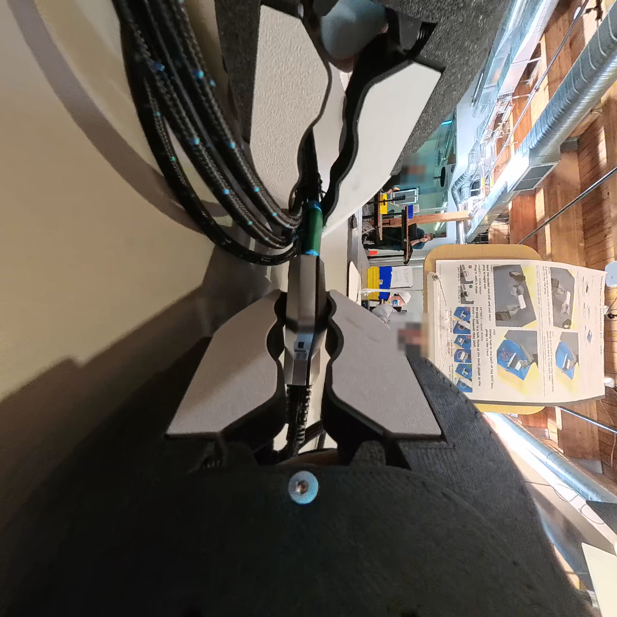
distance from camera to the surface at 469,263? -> 53 cm
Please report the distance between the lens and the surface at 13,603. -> 6 cm
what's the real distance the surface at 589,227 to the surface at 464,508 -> 527 cm
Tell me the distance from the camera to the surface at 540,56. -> 436 cm
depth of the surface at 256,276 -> 17 cm
